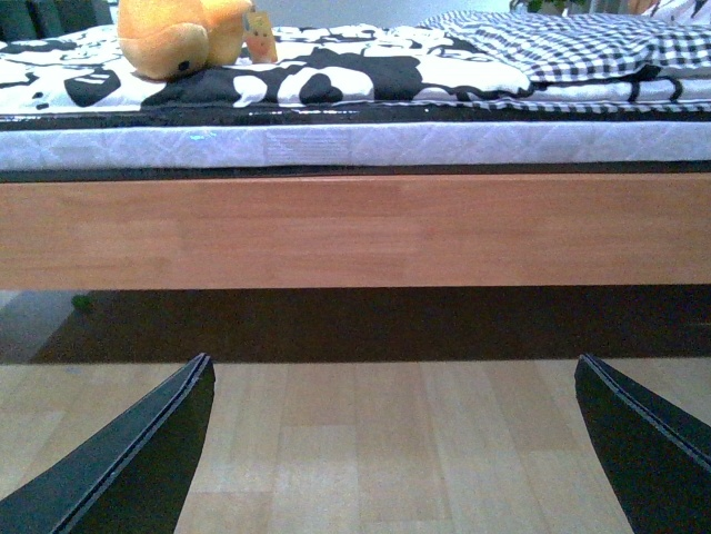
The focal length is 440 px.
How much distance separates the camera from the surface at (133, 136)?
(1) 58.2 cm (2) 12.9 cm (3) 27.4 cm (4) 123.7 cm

1

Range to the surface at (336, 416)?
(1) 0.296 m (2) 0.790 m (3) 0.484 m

2

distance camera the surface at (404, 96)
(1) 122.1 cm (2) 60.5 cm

2

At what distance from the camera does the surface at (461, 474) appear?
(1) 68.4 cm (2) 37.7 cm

1

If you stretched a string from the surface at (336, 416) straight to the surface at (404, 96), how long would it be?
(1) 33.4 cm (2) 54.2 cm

2

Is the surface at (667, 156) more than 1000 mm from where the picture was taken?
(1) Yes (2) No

2

